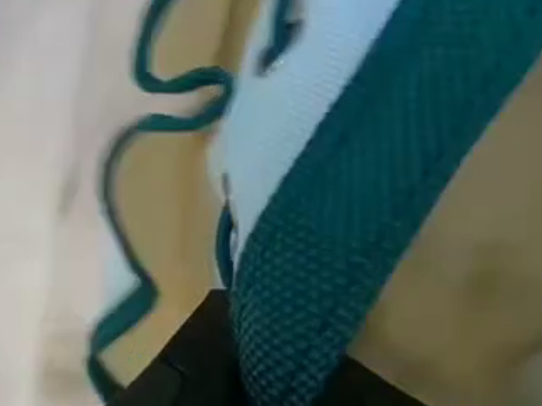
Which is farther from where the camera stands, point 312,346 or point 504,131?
point 504,131

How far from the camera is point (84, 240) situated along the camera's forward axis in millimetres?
224

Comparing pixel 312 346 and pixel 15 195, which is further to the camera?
pixel 15 195

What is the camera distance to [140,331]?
236mm

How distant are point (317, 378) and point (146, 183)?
0.545 feet

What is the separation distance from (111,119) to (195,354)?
0.16 metres

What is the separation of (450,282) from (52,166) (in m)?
0.17

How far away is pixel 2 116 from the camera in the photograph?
8.17 inches

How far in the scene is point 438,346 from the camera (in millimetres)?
249

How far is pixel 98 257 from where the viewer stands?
0.23 m

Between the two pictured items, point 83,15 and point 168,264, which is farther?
point 168,264

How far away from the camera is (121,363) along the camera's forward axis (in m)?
0.24

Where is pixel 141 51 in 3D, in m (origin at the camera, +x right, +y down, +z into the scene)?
(-0.051, -0.060, 0.209)

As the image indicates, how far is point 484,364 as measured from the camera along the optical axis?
252 mm

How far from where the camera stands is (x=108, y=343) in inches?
9.29

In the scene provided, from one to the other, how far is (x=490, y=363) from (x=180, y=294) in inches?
5.46

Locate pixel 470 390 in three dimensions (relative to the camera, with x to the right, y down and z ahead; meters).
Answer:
(0.087, 0.083, 0.254)
